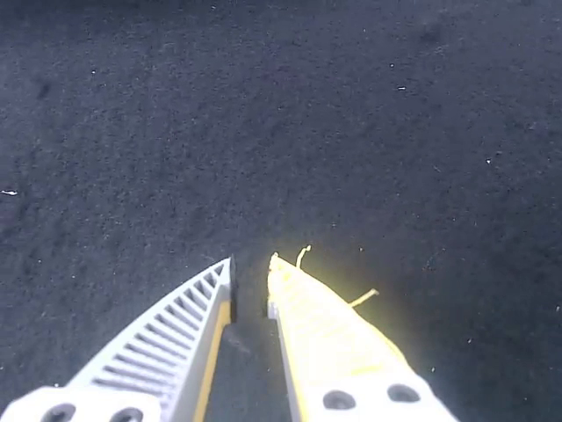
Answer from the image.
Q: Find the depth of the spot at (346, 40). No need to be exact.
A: 27 cm from the camera.
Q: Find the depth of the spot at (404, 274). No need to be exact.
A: 18 cm from the camera.
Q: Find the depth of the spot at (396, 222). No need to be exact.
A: 20 cm from the camera.
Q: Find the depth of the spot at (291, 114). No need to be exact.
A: 24 cm from the camera.
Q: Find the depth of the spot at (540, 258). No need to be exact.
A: 18 cm from the camera.
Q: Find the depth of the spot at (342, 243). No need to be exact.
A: 19 cm from the camera.
